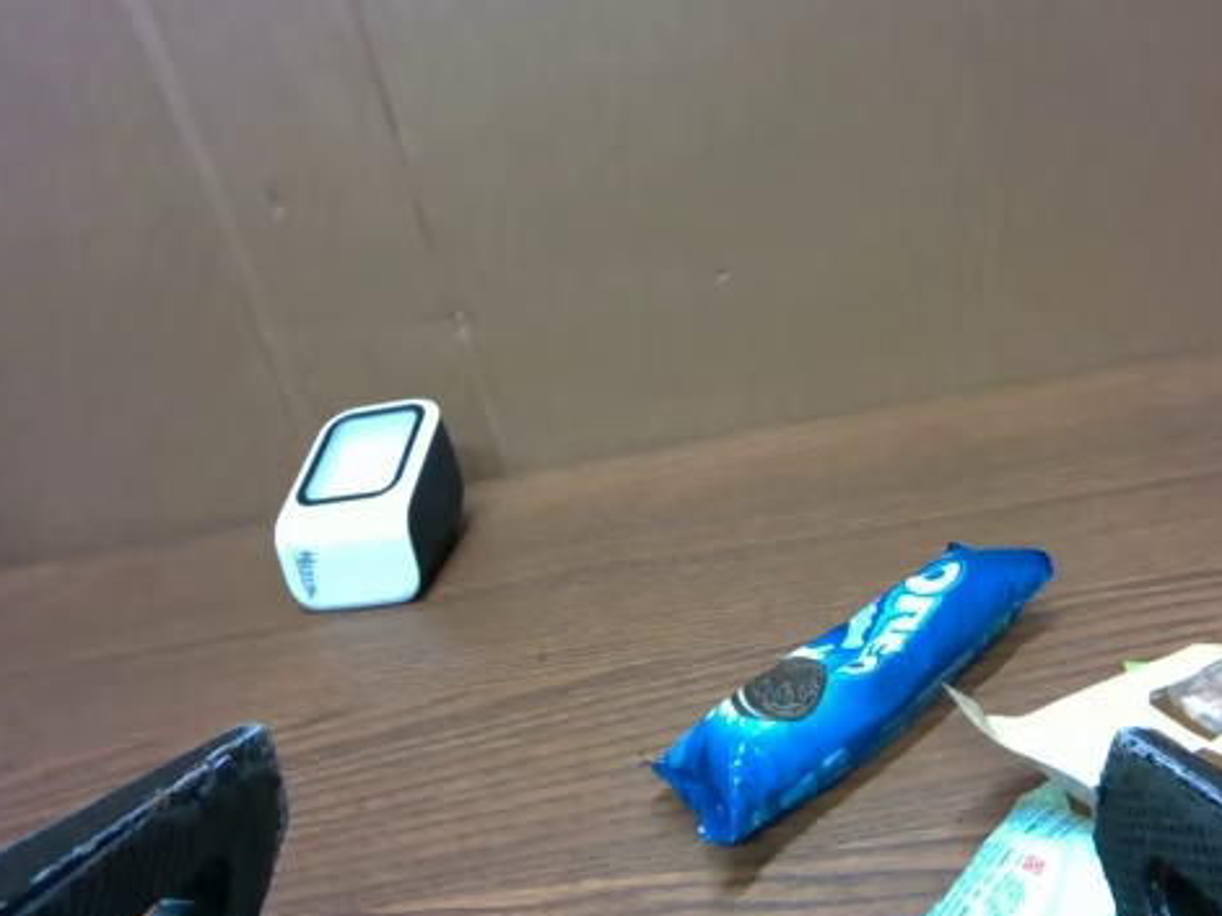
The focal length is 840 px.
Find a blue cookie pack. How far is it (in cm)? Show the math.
Position in the image: (854, 686)
Opposite edges: (828, 631), (900, 730)
Size in the image = √((900 - 828)² + (730 - 631)²) = 122 px
Actual size ≈ 4.8 cm
Depth = focal length · actual size / size in the image = 840 · 4.8 / 122 = 33.0 cm
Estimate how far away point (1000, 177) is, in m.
0.562
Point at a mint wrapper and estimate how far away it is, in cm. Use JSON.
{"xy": [1028, 886], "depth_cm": 23.0}
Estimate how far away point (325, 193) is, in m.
0.578
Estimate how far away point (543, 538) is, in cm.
55.4
